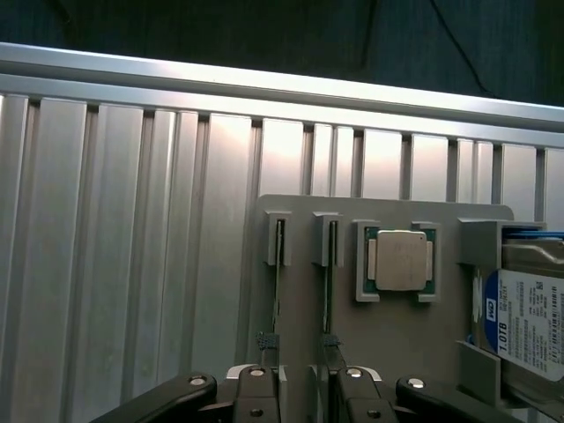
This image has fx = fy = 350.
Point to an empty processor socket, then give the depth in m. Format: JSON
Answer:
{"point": null, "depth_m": null}
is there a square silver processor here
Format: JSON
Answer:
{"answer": true}
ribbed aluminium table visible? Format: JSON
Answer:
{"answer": true}
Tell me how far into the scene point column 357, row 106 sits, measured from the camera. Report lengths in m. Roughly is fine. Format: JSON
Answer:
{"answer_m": 0.28}
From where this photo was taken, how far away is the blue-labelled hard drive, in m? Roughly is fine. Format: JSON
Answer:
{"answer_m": 0.21}
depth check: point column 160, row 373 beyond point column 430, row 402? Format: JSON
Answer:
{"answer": true}
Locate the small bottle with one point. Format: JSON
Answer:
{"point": null}
